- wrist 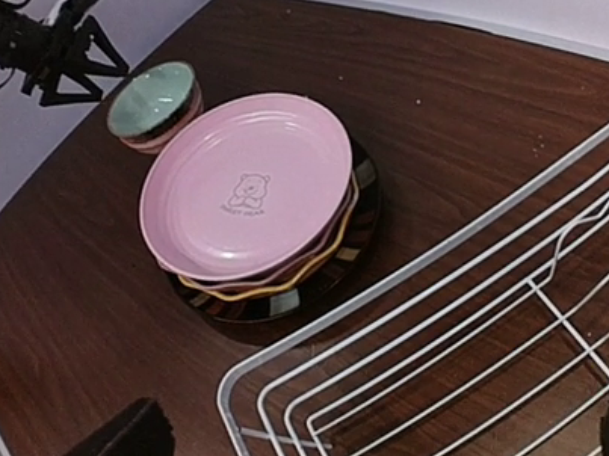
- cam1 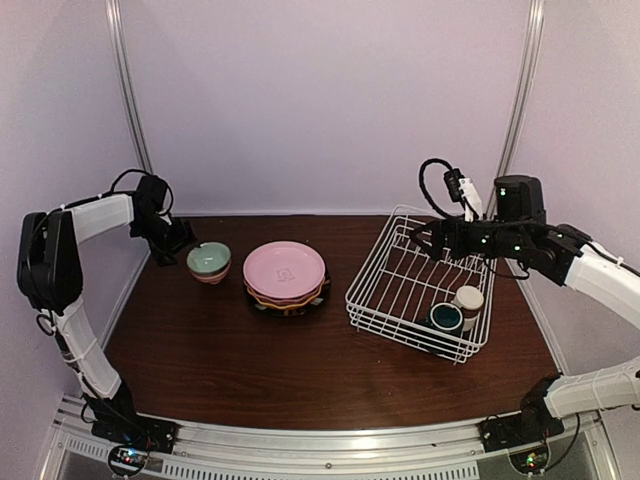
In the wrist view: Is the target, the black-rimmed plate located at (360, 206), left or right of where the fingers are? left
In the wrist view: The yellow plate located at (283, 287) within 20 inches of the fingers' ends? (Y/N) Y
